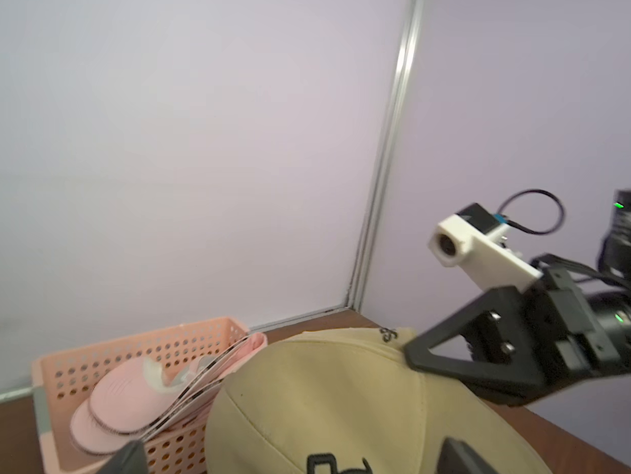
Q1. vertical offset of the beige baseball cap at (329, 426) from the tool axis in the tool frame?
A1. Move the gripper 0.091 m down.

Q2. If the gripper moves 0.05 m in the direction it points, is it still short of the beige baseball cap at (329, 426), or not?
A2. yes

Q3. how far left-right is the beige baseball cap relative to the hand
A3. About 0.025 m to the right, I think.

